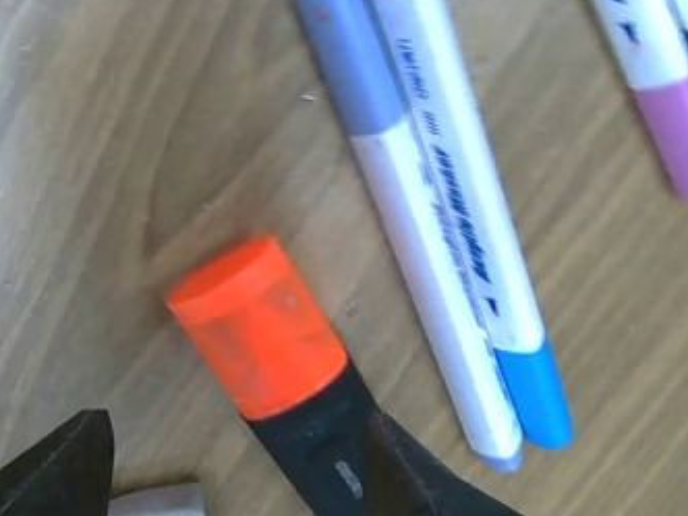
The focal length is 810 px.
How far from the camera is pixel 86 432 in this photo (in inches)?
4.96

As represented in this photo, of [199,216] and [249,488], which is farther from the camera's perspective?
[249,488]

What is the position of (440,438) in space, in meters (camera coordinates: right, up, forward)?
(0.024, -0.046, 0.205)

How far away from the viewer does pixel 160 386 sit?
182 mm

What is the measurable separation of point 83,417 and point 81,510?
0.020m

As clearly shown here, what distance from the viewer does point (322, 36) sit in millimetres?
158

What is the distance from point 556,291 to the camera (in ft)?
0.647

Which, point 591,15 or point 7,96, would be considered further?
point 591,15

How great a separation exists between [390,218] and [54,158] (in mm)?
70

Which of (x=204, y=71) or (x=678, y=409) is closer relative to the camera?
(x=204, y=71)

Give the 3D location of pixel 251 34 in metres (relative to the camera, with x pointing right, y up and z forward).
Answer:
(-0.018, 0.043, 0.161)

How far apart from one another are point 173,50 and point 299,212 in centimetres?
4.2

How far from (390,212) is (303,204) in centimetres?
1.9

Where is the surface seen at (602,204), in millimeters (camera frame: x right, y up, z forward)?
(58, 12, 192)

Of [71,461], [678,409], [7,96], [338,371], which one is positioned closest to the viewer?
[71,461]

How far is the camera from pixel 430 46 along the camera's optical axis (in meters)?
0.159

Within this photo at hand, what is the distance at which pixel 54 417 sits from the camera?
0.178 meters

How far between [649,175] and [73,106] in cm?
12.7

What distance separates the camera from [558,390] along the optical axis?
0.643 feet

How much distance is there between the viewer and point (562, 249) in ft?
0.635

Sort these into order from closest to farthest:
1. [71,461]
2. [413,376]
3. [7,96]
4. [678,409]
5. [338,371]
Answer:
[71,461] → [7,96] → [338,371] → [413,376] → [678,409]

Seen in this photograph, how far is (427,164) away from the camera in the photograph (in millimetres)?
172
